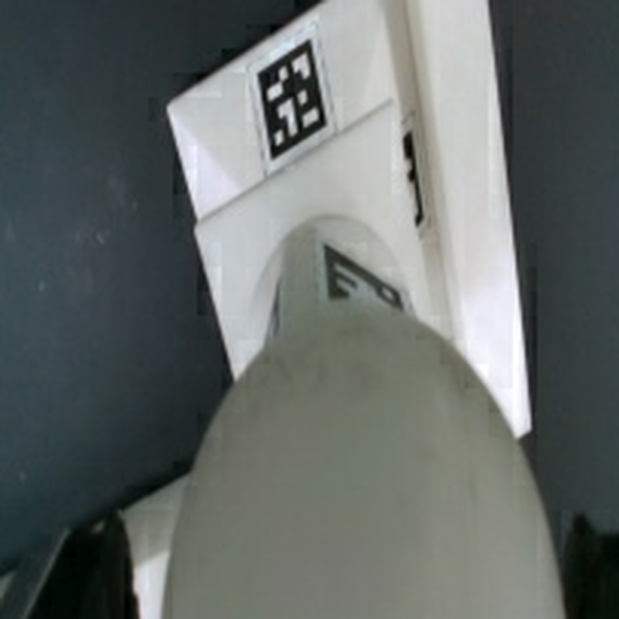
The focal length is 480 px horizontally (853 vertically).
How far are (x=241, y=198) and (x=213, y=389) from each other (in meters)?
0.090

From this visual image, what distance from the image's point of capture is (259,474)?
0.214 feet

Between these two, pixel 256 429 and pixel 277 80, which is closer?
pixel 256 429

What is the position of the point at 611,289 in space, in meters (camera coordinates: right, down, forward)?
(0.129, -0.005, 0.202)

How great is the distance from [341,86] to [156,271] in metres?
0.086

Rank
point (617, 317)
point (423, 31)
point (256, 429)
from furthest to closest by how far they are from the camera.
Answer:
point (617, 317), point (423, 31), point (256, 429)

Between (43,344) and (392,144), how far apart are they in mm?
155

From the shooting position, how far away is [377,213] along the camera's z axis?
0.419 ft

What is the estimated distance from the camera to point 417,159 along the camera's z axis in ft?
0.575

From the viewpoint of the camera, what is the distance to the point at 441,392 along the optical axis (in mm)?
66

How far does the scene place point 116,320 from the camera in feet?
0.655

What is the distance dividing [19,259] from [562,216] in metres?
0.219

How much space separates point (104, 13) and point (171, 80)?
2.6 cm

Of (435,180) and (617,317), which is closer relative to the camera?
(435,180)

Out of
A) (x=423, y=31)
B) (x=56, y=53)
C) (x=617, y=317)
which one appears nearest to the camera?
(x=423, y=31)

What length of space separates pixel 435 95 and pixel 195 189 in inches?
3.50

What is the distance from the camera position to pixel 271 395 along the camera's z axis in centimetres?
7.0

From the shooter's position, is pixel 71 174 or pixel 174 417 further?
pixel 174 417

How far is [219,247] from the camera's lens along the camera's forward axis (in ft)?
0.427

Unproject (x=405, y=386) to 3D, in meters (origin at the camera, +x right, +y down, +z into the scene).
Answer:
(0.013, 0.006, 0.066)

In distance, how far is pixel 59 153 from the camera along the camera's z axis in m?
0.185

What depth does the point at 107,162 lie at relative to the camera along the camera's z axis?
186 millimetres

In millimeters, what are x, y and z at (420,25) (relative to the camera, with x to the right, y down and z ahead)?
(36, -52, 156)
